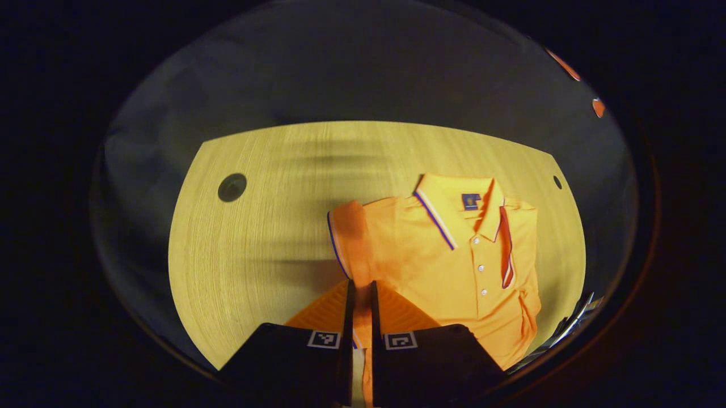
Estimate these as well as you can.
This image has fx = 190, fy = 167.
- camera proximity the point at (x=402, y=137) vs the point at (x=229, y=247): The point at (x=229, y=247)
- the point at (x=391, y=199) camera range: 0.257m
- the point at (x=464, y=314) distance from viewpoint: 0.188m
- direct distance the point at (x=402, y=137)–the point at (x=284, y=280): 0.334m
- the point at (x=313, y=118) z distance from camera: 0.294m
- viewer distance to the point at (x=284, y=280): 0.199m
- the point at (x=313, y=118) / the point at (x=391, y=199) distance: 0.225m
